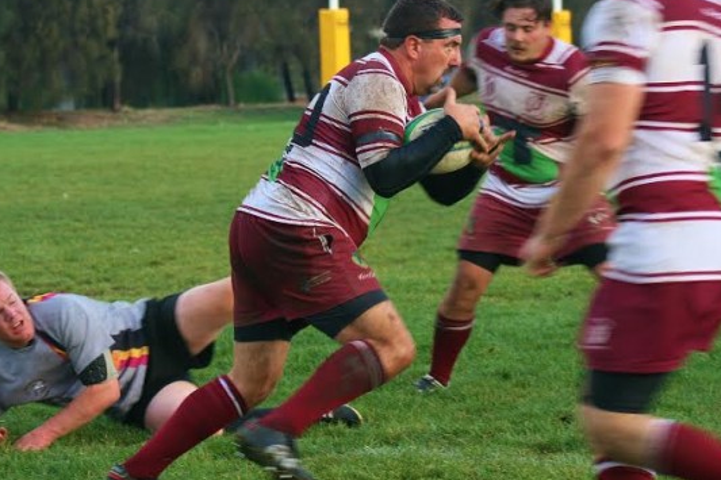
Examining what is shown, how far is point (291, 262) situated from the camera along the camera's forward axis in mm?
9585

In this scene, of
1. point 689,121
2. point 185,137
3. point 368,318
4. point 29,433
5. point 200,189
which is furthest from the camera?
point 185,137

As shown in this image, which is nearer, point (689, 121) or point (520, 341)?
point (689, 121)

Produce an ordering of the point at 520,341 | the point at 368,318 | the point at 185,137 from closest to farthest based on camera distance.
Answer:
1. the point at 368,318
2. the point at 520,341
3. the point at 185,137

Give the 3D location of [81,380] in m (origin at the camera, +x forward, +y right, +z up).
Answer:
(12.00, -1.15, -0.58)

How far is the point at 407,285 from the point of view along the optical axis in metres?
21.3

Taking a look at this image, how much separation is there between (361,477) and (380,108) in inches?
72.0

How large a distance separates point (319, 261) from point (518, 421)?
3220mm

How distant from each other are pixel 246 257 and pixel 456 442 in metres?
2.45

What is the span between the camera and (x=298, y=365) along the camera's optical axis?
15389 mm

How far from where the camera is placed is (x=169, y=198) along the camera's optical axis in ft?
121

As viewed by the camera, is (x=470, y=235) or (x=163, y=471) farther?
(x=470, y=235)

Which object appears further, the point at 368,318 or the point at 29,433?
the point at 29,433

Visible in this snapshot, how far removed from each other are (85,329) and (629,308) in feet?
16.7

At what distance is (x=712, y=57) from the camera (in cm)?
732

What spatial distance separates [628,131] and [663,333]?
519 millimetres

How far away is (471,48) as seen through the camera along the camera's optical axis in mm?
14471

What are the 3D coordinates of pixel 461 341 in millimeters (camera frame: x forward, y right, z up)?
(14297, 499, -499)

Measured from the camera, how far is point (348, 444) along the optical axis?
11913 mm

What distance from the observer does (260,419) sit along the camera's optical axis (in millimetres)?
8991

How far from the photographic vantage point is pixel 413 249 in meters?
25.6

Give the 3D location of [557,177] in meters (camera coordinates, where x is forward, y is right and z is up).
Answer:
(14.06, 0.95, 0.30)

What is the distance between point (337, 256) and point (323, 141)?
1.44ft
